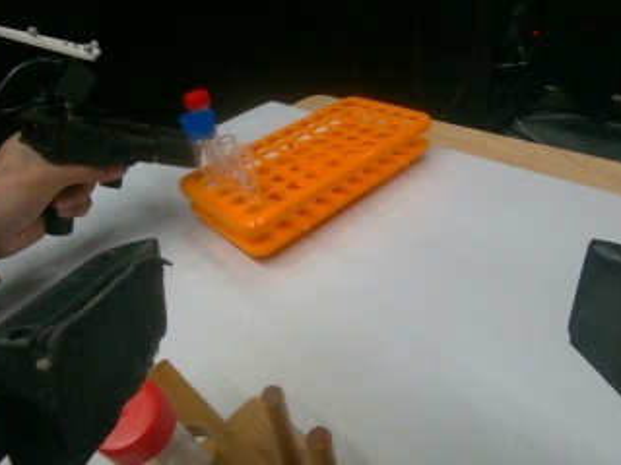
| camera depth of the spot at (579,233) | 33.0 cm |
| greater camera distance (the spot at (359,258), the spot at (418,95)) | The spot at (418,95) |
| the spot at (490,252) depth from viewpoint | 32.9 cm |
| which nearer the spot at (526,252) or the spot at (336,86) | The spot at (526,252) |
